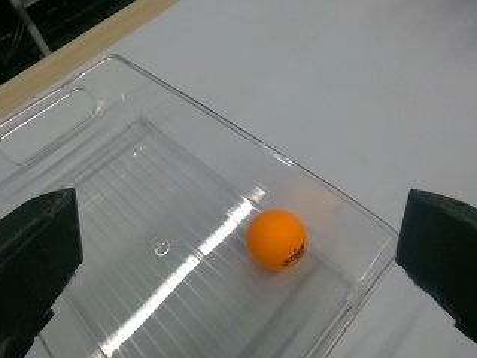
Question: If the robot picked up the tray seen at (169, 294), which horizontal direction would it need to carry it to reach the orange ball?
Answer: right

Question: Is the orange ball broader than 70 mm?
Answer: no

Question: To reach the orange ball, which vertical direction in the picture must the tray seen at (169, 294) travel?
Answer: up

